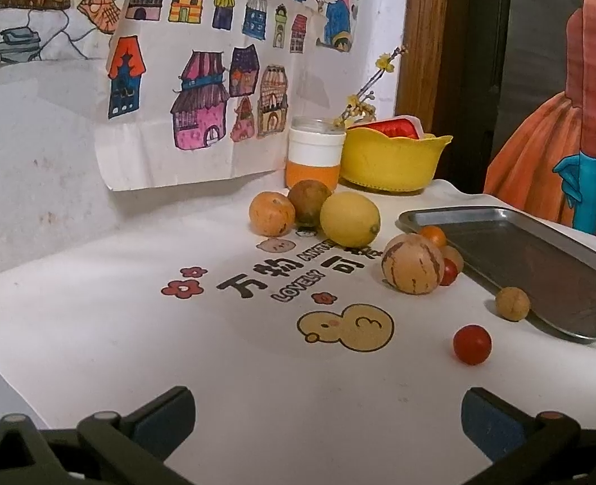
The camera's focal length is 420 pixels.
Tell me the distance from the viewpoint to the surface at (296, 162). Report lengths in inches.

23.5

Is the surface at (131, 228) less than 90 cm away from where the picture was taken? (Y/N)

Y

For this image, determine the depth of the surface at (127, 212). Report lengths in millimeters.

402

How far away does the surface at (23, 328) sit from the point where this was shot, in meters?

0.229

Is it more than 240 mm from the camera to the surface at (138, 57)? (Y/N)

Y

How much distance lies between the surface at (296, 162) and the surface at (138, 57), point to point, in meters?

0.290

